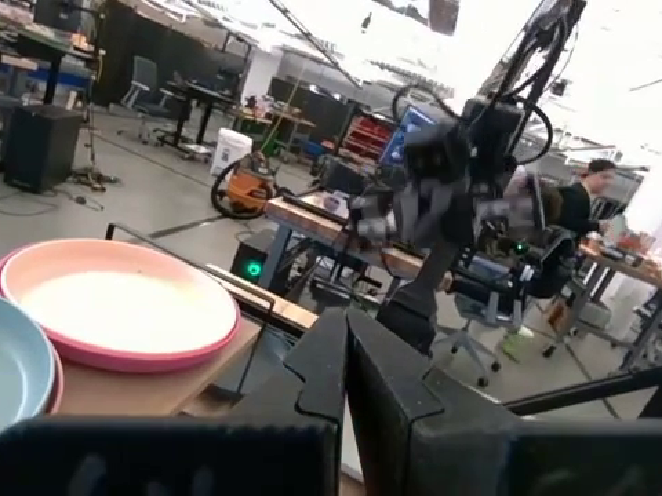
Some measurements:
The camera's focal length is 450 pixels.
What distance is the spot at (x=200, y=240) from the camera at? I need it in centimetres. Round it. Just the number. 344
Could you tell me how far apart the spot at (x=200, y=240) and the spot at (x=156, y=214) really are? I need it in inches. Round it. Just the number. 19
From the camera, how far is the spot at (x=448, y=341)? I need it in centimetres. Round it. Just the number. 312
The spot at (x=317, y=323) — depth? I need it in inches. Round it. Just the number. 4
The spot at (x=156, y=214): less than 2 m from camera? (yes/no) no
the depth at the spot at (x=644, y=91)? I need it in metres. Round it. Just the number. 4.48
